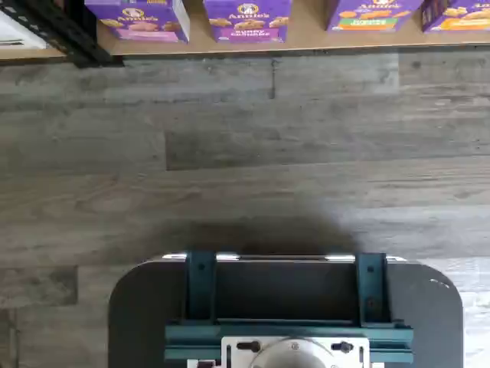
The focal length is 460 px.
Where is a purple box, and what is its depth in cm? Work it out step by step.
Pixel: (261, 21)
Opposite edges: (210, 21), (288, 21)
Apparent size = 288 − 210 = 78 px
Actual size ≈ 13.5 cm
Depth = focal length × actual size ÷ apparent size = 460 × 13.5 ÷ 78 = 79.6 cm
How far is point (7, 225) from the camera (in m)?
1.002
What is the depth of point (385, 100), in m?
0.981
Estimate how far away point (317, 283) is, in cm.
66.1
